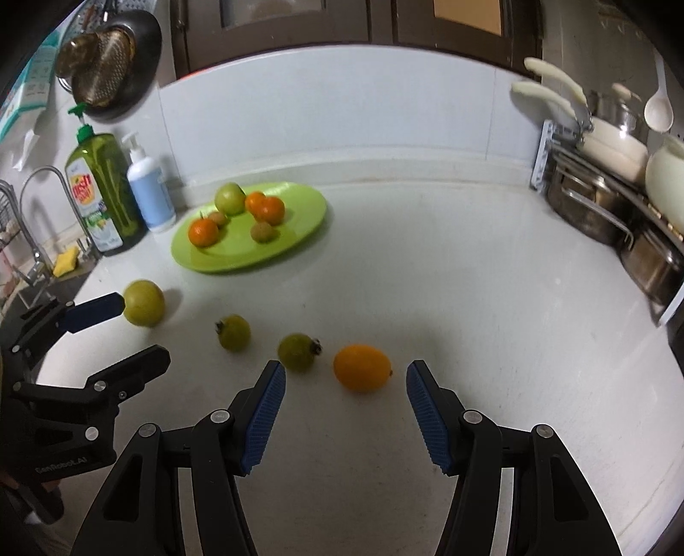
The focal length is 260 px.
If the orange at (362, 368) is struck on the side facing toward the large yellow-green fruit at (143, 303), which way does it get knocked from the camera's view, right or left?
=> right
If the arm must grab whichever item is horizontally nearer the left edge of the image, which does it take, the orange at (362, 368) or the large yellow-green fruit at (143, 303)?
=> the large yellow-green fruit
